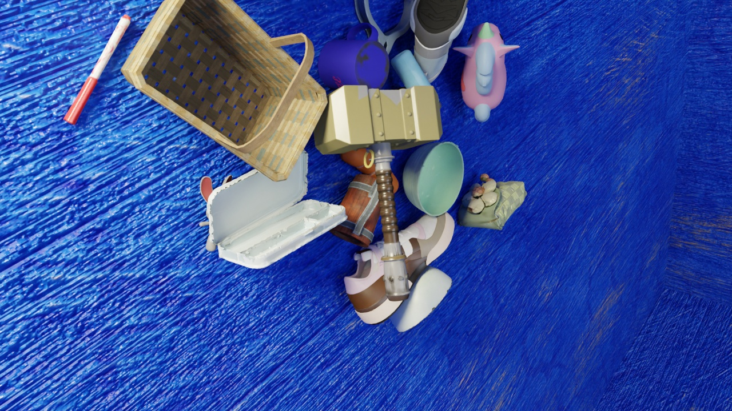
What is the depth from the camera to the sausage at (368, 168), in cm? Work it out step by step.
Edges: (343, 153), (398, 188)
True size parallel to the image plane: about 11.9 cm
Size in the image = sqrt((398 - 343)^2 + (188 - 153)^2) = 65 px
Focal length: about 520 px
Distance from the camera = focal length * true size / size in the image = 520 * 11.9 / 65 = 95.2 cm
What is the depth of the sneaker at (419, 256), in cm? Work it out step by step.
Edges: (448, 213), (357, 314)
True size parallel to the image plane: about 26.8 cm
Size in the image = sqrt((448 - 357)^2 + (314 - 213)^2) = 136 px
Distance from the camera = focal length * true size / size in the image = 520 * 26.8 / 136 = 102.5 cm
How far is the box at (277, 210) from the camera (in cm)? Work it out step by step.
Edges: (206, 244), (345, 208)
True size parallel to the image plane: about 20.9 cm
Size in the image = sqrt((345 - 206)^2 + (244 - 208)^2) = 144 px
Distance from the camera = focal length * true size / size in the image = 520 * 20.9 / 144 = 75.5 cm
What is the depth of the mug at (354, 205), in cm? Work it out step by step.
Edges: (374, 174), (349, 241)
True size parallel to the image plane: about 12.5 cm
Size in the image = sqrt((374 - 349)^2 + (241 - 174)^2) = 72 px
Distance from the camera = focal length * true size / size in the image = 520 * 12.5 / 72 = 90.3 cm
